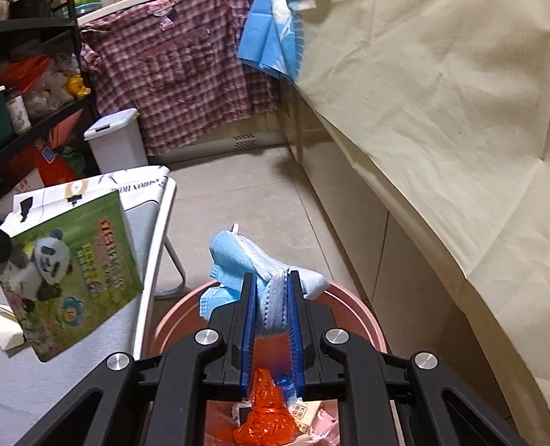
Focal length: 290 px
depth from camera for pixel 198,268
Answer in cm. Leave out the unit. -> 77.6
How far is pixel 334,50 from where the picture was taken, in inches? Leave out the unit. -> 11.6
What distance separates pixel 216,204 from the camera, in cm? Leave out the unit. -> 101.7
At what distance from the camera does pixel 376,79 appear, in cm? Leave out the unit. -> 21.6
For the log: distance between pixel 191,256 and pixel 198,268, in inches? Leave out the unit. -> 2.3
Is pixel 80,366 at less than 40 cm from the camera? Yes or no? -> yes
